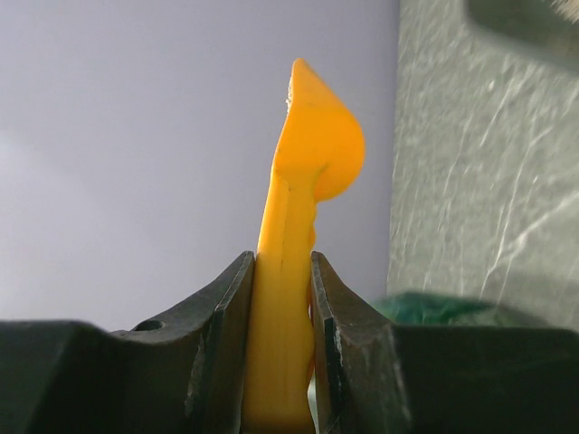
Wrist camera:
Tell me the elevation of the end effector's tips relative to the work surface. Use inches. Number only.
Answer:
9.6
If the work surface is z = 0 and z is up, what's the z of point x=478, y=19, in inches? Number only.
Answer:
2.2
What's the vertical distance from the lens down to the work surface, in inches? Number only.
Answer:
9.8
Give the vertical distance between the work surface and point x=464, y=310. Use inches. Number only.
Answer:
2.8
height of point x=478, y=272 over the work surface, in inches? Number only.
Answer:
0.0
